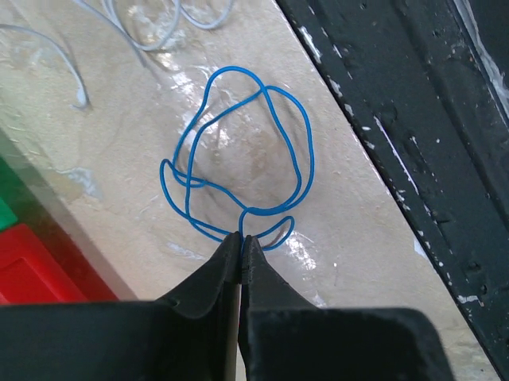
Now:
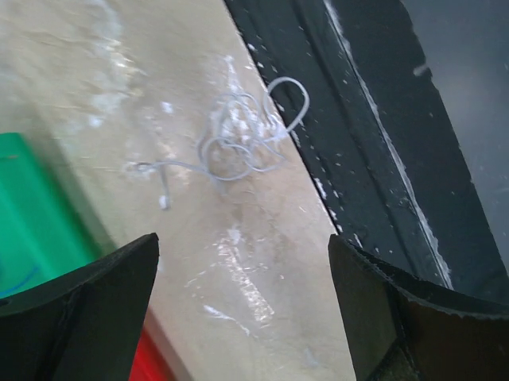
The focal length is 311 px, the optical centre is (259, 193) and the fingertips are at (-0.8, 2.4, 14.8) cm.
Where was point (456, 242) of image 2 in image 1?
out of view
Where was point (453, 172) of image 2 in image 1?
out of view
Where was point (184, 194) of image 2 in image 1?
[106, 83]
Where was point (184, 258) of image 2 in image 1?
[126, 179]
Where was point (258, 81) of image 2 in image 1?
out of view
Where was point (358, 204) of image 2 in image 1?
[378, 64]
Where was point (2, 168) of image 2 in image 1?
out of view
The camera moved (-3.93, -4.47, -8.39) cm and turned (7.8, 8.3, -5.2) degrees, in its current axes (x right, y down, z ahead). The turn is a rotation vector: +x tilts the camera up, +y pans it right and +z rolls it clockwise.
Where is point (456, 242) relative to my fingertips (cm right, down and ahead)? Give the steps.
Same point in image 1: out of view, so can't triangulate
Depth ≈ 24.8 cm
Right of the camera ≈ 15.9 cm
Down from the camera ≈ 4.0 cm
Offset = (right, down, depth) - fingertips = (15.9, 4.0, 24.8) - (-0.8, 2.4, 14.8) = (16.7, 1.6, 10.0) cm
If I closed now, would that point be between the fingertips? no
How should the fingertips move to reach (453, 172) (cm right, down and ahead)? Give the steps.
Same point in image 1: out of view, so can't triangulate
Depth ≈ 23.8 cm
Right of the camera ≈ 15.0 cm
Down from the camera ≈ -1.6 cm
Offset = (right, down, depth) - fingertips = (15.0, -1.6, 23.8) - (-0.8, 2.4, 14.8) = (15.8, -4.0, 9.0) cm
If I closed now, would that point be between the fingertips? no
